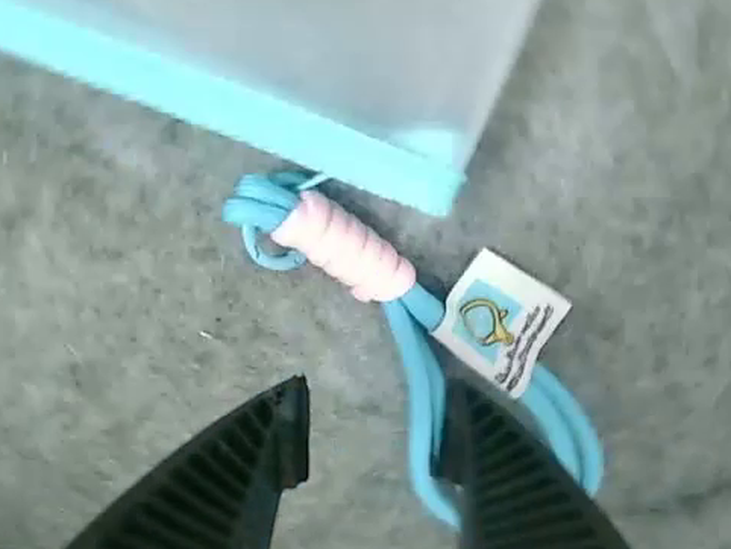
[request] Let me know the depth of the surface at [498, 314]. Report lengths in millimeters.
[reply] Estimated at 178 millimeters.
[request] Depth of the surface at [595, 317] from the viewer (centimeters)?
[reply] The camera is 18.1 centimeters from the surface at [595, 317].
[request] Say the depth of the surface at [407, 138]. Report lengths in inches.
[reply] Around 6.5 inches.
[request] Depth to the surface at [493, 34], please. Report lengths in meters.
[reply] About 0.159 meters.
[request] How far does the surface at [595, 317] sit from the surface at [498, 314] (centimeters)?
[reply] Estimated: 2.6 centimeters.
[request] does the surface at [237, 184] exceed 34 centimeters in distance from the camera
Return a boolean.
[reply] False
